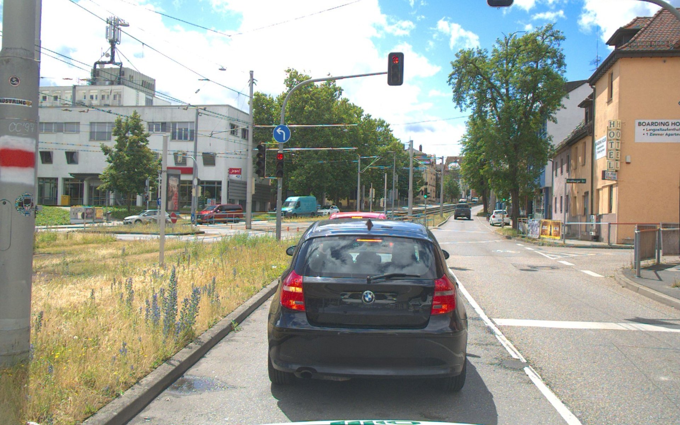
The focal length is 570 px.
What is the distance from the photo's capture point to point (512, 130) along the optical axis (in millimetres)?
36905

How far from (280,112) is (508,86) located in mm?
43318

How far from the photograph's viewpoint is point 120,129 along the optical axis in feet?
202

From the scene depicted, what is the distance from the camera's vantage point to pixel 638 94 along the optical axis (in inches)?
1045

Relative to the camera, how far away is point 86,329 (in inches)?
245

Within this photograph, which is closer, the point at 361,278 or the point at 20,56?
the point at 361,278

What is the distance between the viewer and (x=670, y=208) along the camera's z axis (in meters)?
26.3

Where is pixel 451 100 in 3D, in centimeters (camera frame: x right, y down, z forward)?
(721, -703, 3878)

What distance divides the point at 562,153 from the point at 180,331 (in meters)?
40.1

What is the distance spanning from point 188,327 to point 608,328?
5.50m

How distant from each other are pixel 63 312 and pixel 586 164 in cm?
3194

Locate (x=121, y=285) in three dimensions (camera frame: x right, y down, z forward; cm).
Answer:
(-357, 116, 910)

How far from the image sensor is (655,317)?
862 cm

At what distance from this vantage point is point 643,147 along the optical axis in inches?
1043

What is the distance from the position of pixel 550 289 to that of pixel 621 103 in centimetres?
1849

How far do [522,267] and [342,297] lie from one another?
12.7 m

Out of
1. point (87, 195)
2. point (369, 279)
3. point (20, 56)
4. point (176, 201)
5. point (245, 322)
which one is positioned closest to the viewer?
point (369, 279)

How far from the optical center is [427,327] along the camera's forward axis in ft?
14.6

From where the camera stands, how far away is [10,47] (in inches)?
186

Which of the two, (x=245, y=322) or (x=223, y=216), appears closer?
(x=245, y=322)

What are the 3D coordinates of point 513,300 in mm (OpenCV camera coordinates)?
(2961, 1536, 10102)

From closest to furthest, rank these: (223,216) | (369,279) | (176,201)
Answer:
(369,279), (223,216), (176,201)

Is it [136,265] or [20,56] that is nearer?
[20,56]
